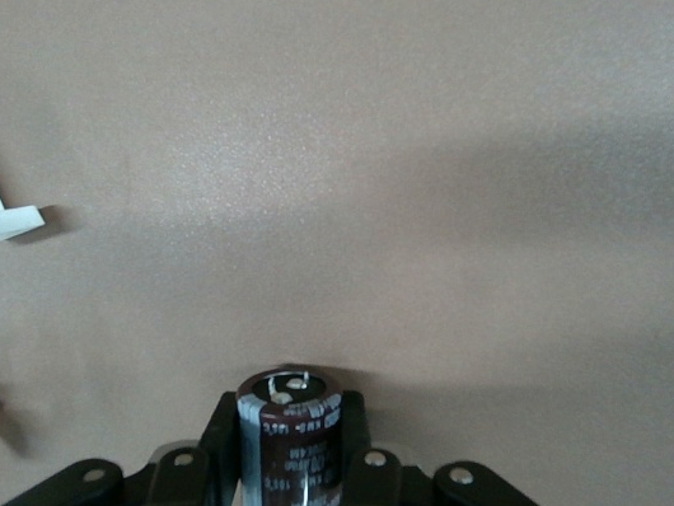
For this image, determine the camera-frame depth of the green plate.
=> no green plate visible
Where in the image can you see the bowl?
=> not in frame
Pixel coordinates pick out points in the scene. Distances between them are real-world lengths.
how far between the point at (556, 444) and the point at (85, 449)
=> about 16.3 cm
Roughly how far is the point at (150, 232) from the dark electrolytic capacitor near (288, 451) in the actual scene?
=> about 8.3 cm
